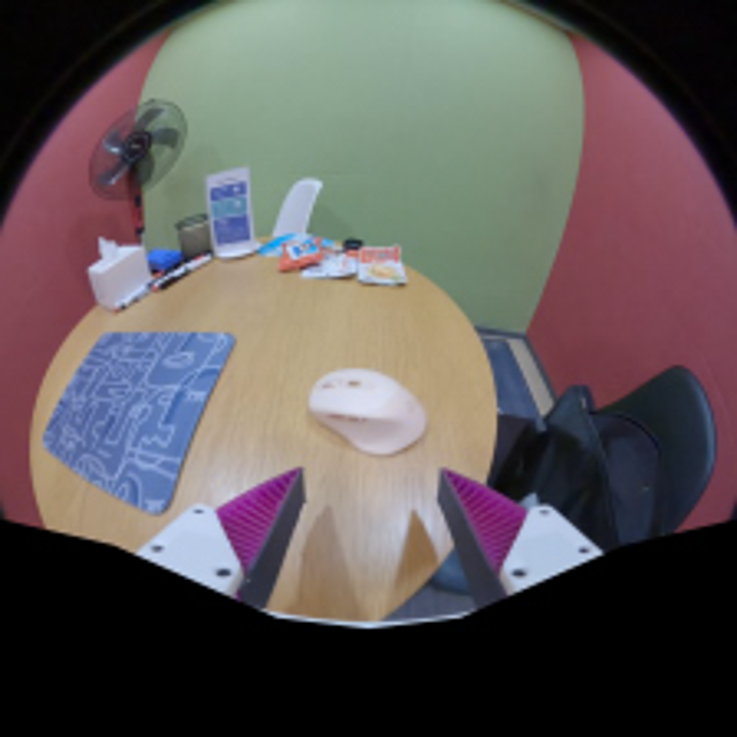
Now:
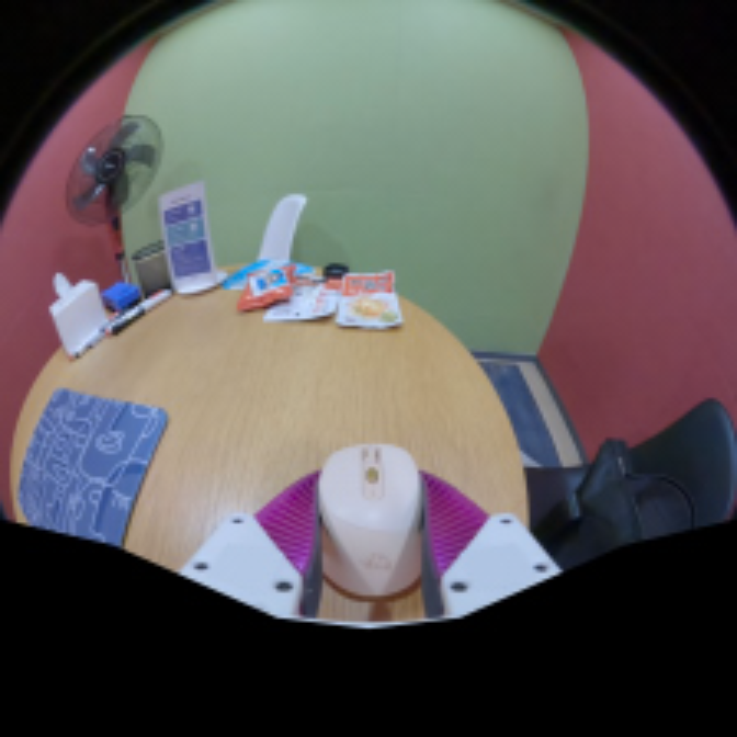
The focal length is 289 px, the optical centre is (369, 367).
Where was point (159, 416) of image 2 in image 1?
[227, 337]
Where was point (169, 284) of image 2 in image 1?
[210, 250]
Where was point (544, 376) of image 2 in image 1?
[532, 352]
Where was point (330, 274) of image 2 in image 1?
[349, 246]
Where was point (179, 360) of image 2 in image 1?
[235, 303]
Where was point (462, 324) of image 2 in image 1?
[456, 300]
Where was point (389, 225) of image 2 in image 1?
[393, 208]
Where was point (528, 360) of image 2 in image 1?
[517, 337]
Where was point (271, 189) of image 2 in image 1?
[285, 172]
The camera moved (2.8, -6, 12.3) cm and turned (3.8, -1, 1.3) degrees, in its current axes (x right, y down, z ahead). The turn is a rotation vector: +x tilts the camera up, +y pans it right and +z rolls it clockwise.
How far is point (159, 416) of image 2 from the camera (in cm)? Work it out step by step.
In image 1: (227, 337)
Lens distortion: too large to triangulate
Depth ≈ 22.6 cm
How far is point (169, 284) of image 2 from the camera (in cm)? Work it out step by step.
In image 1: (210, 250)
Lens distortion: too large to triangulate
Depth ≈ 44.5 cm
